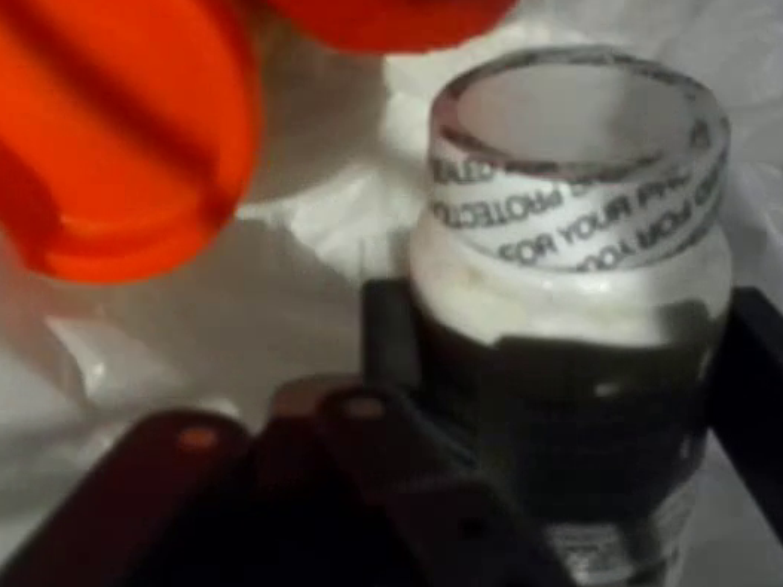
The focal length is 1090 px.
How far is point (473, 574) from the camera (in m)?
0.090
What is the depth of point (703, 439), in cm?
15.6
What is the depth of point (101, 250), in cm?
14.7
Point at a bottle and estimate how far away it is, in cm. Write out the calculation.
Pixel: (571, 257)
Edge pixels: (418, 316), (725, 316)
Size in the image = 725 - 418 = 307 px
True size ≈ 4.1 cm
Distance = focal length × true size / size in the image = 1090 × 4.1 / 307 = 14.6 cm
